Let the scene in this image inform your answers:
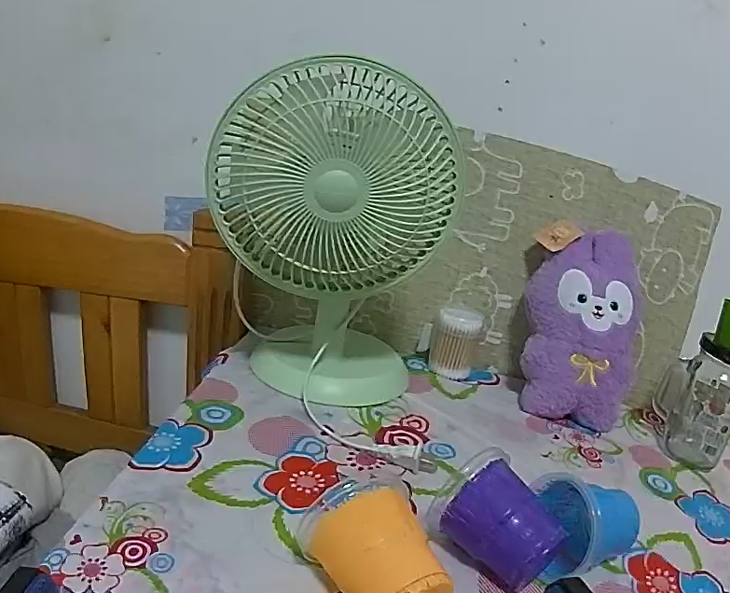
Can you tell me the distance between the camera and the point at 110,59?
0.653 metres

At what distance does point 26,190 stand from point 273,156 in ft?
1.565

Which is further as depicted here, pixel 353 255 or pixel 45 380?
pixel 45 380

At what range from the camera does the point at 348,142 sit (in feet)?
1.488

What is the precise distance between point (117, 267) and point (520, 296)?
19.80 inches

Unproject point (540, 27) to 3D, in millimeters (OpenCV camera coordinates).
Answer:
(208, -320, 597)

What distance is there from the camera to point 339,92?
0.449 m

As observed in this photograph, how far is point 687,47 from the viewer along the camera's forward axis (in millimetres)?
575

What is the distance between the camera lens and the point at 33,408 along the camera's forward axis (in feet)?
2.545

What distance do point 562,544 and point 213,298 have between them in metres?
0.492

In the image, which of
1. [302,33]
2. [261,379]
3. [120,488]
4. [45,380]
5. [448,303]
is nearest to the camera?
[120,488]

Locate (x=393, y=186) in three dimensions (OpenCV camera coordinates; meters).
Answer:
(0.024, -0.090, 0.462)

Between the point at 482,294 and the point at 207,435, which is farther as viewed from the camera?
the point at 482,294

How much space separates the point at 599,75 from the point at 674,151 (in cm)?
12.7

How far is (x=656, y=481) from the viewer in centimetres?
51.5

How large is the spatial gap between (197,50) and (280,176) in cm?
30.8

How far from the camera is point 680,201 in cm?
63.0

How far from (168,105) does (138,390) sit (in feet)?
1.275

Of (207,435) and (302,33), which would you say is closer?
(207,435)

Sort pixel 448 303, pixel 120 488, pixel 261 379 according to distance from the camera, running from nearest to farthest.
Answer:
pixel 120 488 → pixel 261 379 → pixel 448 303

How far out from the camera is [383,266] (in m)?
0.504

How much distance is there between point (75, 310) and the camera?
741 millimetres

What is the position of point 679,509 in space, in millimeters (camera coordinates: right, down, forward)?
(314, 188, 471)
